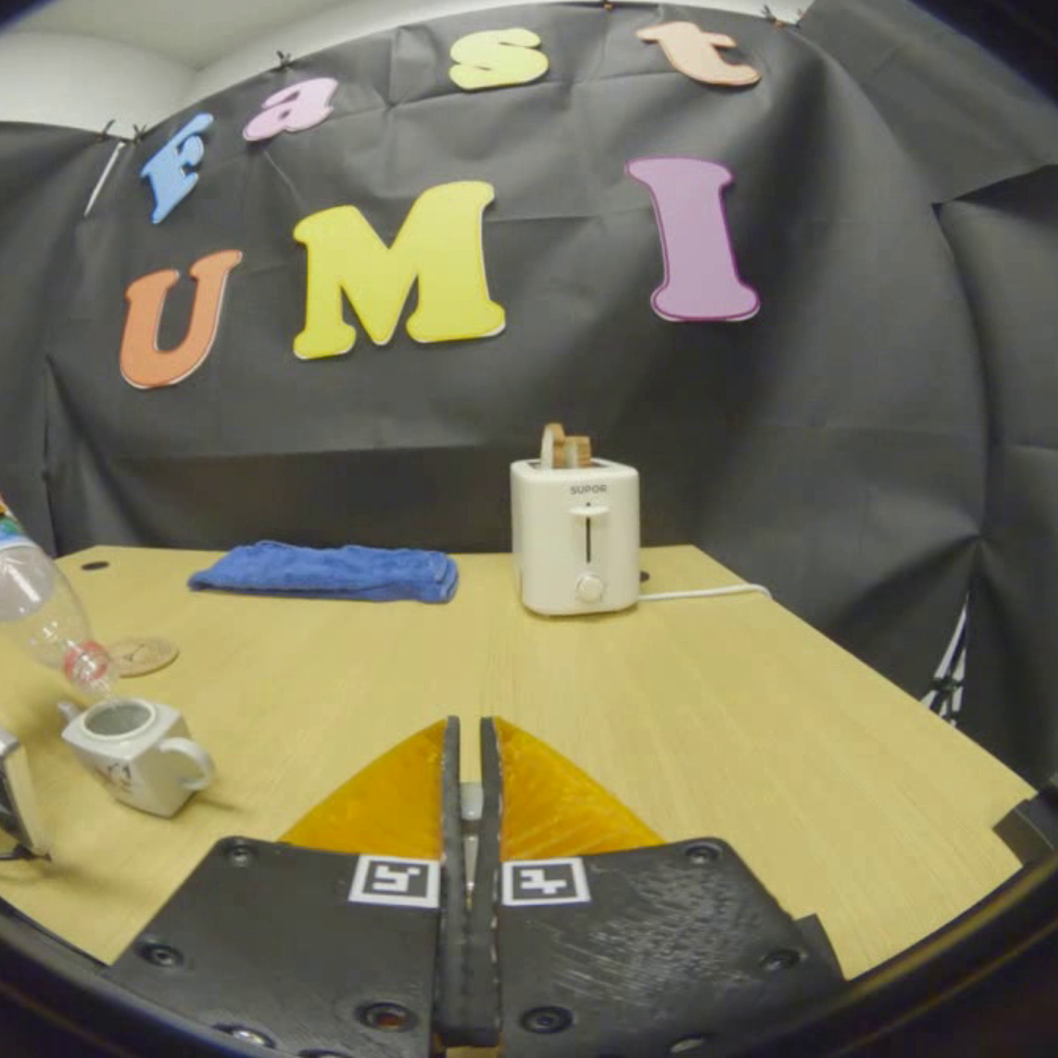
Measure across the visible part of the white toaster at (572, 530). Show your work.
Actual span ≈ 13.0 cm
Edges: (512, 530), (638, 530)
Span in pixels = 638 - 512 = 126 px
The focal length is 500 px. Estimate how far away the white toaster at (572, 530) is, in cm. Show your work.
Distance from the camera = focal length · actual span / span in pixels = 500 · 13.0 / 126 = 51.6 cm
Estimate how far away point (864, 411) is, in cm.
54.4
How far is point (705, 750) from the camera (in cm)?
25.0
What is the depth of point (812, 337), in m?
0.555
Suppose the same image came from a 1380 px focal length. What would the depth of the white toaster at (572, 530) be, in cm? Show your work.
Distance from the camera = focal length · actual span / span in pixels = 1380 · 13.0 / 126 = 142.4 cm
